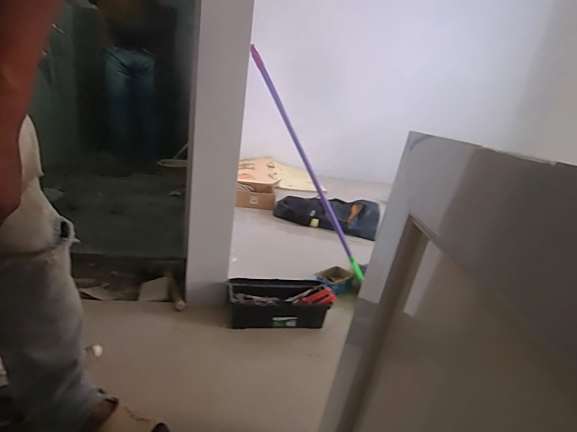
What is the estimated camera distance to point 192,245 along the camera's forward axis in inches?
39.98

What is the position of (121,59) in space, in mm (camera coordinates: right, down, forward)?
(-1134, -1064, 2311)

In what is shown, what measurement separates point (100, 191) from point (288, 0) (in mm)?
1624

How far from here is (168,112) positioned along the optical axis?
7.875 feet

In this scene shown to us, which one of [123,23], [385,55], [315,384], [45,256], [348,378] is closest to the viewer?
[45,256]

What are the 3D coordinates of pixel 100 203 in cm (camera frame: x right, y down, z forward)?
(-103.6, -6.7, 188.1)

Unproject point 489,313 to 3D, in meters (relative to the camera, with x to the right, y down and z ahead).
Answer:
(0.439, 0.214, 0.745)

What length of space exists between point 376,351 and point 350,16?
2.113 metres

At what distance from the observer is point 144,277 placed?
1.205 m

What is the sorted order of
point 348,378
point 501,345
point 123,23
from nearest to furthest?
point 348,378
point 501,345
point 123,23

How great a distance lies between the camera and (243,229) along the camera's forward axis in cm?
191.8

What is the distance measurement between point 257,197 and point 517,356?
60.30 inches

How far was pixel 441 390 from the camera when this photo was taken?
2.405ft

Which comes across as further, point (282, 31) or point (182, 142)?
point (182, 142)

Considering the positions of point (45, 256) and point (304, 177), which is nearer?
point (45, 256)

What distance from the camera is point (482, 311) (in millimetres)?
751

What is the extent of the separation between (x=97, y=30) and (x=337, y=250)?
7.123 feet

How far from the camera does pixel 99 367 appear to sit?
79.9 cm

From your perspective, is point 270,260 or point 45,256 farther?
point 270,260

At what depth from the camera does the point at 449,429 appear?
696mm

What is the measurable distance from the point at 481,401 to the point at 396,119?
5.755 ft

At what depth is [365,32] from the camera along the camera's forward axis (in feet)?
6.833

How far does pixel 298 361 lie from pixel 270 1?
205.6cm
